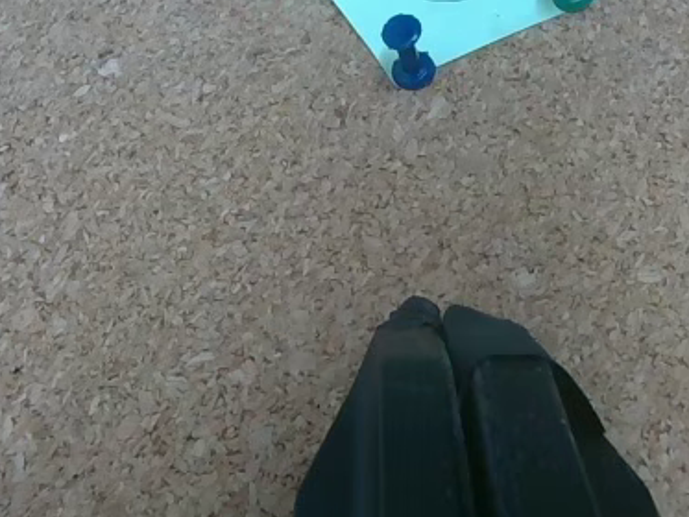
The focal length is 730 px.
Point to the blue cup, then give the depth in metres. I can't tell, because I don't see any blue cup.
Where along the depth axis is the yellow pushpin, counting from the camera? The camera can't see the yellow pushpin from here.
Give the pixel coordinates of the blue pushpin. (409,47)
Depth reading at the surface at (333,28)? ~0.138 meters
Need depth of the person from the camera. I can't tell, because I don't see any person.
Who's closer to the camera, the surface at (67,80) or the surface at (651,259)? The surface at (651,259)
